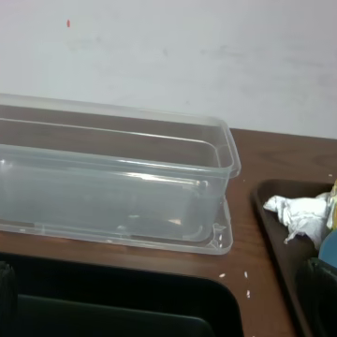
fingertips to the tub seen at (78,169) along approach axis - 19 cm
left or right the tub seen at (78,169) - Left
